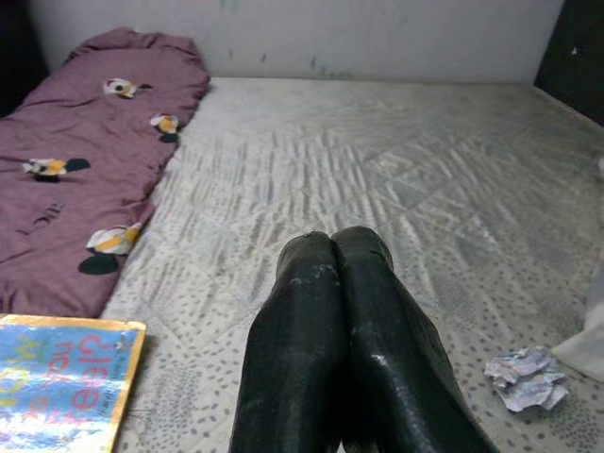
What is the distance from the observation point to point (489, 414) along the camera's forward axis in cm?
42.9

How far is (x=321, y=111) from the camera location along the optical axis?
1.133 metres

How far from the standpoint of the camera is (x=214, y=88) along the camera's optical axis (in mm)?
1262

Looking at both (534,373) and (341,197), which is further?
(341,197)

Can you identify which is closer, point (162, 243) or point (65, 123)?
point (162, 243)

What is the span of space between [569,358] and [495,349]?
83 millimetres

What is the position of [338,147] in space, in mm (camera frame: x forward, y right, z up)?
(949, 88, 196)

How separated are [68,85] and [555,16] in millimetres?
1545

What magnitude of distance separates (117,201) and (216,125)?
41.4 centimetres

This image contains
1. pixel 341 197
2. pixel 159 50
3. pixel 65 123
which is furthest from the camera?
pixel 159 50

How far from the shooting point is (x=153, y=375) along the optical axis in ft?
1.516

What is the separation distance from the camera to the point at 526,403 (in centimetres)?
42.4

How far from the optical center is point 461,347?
0.498m

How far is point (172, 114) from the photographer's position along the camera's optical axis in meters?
1.011

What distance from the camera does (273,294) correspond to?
74mm

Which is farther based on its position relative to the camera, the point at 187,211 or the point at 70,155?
the point at 70,155

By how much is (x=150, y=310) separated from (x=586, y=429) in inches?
21.54

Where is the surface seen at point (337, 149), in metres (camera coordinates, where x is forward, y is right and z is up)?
(0.944, 0.086, 0.191)

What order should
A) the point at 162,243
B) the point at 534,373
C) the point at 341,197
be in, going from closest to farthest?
1. the point at 534,373
2. the point at 162,243
3. the point at 341,197

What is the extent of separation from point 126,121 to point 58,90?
286mm

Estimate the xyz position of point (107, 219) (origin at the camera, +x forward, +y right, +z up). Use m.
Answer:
(0.668, -0.339, 0.014)

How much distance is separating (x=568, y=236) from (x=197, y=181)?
727 millimetres

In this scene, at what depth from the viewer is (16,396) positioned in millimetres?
410
